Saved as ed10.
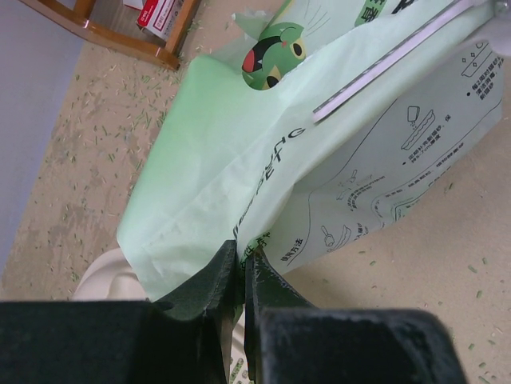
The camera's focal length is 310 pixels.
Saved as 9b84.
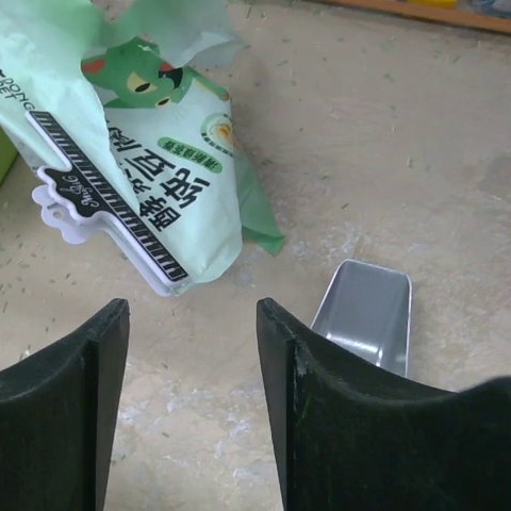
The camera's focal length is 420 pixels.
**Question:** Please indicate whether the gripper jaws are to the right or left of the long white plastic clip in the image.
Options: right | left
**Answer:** right

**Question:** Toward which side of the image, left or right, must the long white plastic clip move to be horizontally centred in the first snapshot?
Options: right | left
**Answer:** left

